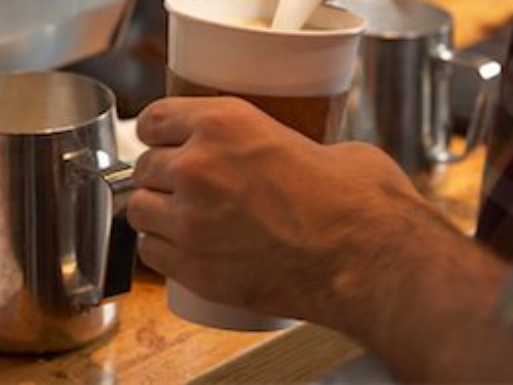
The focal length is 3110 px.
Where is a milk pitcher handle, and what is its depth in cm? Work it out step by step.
Location: (113, 231)
Opposite edges: (99, 303), (105, 153)
Size in the image = sqrt((105 - 99)**2 + (303 - 153)**2) = 150 px
Physical size ~ 6.7 cm
Distance = focal length * physical size / size in the image = 3110 * 6.7 / 150 = 138.9 cm
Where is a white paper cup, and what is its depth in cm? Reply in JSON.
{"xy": [257, 77], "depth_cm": 131.7}
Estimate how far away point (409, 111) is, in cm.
163.2
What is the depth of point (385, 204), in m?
1.24
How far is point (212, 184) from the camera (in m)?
1.24
